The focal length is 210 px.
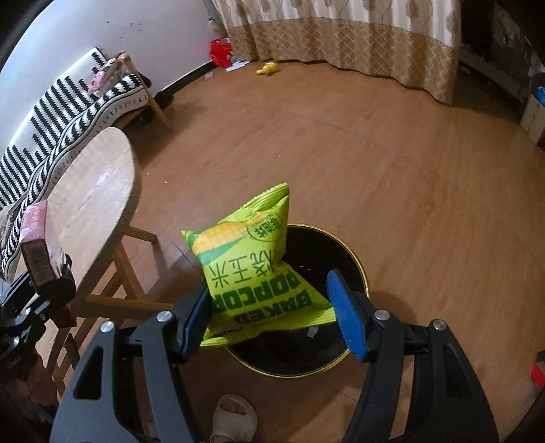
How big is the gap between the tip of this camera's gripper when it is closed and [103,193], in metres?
0.26

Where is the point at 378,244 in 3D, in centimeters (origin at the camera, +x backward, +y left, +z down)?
(-54.8, -30.5, 6.1)

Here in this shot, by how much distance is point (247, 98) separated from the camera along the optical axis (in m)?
1.13

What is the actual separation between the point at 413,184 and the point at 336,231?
13.85 inches

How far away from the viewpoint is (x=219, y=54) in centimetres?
154.8

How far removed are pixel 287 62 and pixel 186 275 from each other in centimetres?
173.0

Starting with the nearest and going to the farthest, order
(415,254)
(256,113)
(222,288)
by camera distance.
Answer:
(222,288) → (415,254) → (256,113)

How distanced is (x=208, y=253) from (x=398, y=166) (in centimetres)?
78.5

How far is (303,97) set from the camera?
1.00 metres

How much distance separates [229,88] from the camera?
1297 mm

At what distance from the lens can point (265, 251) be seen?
0.324ft

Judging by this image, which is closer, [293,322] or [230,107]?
[293,322]

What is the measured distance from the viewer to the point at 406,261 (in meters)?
0.50

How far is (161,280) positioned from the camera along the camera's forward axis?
2.105ft

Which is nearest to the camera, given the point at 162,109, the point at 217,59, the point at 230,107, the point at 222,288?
the point at 222,288

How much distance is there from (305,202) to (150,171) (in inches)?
33.90

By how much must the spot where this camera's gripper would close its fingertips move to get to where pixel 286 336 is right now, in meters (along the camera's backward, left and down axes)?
(-0.303, -0.029, 0.227)

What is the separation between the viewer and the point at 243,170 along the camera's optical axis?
0.80m

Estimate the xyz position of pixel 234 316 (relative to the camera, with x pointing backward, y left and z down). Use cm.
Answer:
(-9.3, 1.9, 4.5)

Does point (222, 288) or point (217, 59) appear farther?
point (217, 59)

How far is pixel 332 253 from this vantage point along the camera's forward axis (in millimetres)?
343

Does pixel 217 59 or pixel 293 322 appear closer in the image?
pixel 293 322

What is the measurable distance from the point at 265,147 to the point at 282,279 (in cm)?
82.2

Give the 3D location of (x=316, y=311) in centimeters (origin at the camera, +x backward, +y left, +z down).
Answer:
(-10.3, -2.3, 4.7)

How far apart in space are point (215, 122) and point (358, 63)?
1.04 metres

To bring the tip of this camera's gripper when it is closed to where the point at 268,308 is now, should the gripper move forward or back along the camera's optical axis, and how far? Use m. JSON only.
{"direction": "back", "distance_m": 0.034}

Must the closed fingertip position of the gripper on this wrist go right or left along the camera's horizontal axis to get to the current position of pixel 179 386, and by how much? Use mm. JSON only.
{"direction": "left", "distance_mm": 30}
